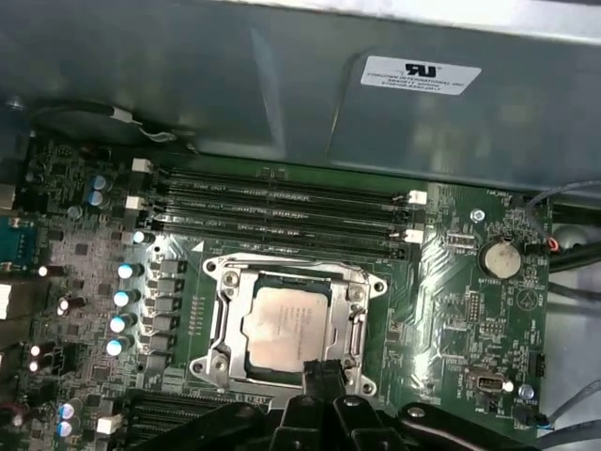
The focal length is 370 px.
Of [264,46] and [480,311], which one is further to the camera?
[480,311]

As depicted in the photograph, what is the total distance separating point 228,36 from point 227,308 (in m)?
0.14

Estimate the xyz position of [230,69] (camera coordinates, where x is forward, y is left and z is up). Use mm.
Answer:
(118, 22, 50)

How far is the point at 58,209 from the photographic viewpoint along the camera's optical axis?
211mm

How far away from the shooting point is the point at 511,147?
0.15m

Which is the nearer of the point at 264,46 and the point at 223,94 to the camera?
the point at 264,46

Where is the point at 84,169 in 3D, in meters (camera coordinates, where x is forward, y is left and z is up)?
(0.213, 0.123, 0.034)

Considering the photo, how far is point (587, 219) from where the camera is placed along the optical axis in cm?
22.6

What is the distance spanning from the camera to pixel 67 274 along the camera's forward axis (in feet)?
0.68

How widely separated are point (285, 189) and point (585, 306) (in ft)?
0.64

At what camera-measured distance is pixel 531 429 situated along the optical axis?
7.99 inches

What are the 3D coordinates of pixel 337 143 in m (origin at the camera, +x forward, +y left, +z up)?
(0.173, -0.018, 0.040)

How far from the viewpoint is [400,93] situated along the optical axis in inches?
4.58

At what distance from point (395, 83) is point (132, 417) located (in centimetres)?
20.4

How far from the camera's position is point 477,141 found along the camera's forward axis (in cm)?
14.9

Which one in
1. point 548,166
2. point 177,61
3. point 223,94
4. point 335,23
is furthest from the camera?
point 548,166

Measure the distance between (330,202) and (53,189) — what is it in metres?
0.16

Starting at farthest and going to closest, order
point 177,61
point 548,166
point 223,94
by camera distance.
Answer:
point 548,166, point 223,94, point 177,61

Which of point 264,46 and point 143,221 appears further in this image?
point 143,221

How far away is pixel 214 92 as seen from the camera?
0.451 ft

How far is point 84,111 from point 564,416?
0.30 metres

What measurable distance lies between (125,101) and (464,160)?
15.4 centimetres

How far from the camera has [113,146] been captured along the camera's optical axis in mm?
214
